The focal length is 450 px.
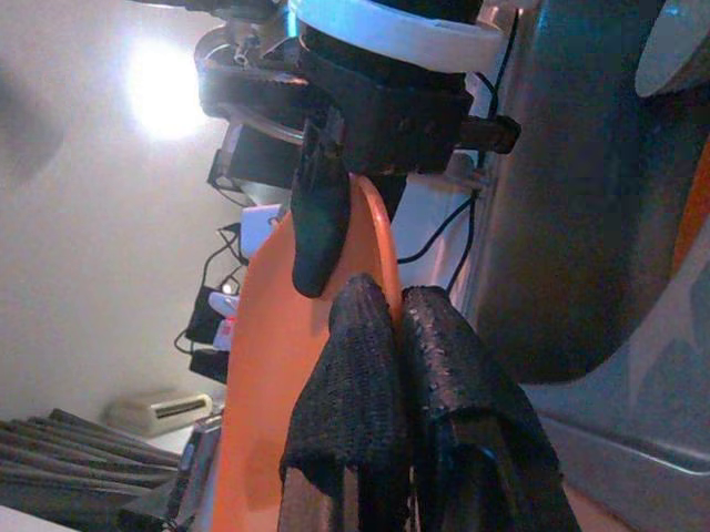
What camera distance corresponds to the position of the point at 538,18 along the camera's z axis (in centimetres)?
51.0

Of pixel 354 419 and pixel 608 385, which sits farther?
pixel 608 385

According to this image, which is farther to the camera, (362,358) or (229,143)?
(229,143)

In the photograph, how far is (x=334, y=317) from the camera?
0.085 m

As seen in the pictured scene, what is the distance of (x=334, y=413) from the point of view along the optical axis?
62mm

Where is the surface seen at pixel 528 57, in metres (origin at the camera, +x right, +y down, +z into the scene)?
(0.198, -0.246, 0.513)

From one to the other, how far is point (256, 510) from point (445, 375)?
0.203m

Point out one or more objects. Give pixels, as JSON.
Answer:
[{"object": "plate", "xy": [276, 365]}]

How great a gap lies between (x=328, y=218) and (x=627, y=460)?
0.411 ft

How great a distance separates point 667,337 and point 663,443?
0.095ft

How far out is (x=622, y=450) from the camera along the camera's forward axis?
130 mm

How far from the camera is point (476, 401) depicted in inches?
2.40

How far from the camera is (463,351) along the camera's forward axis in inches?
2.71

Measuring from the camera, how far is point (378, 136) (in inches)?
5.32

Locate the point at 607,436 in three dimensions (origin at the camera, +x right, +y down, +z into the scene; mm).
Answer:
(78, 52, 139)

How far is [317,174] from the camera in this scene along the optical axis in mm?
170

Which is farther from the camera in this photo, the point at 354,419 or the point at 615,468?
the point at 615,468
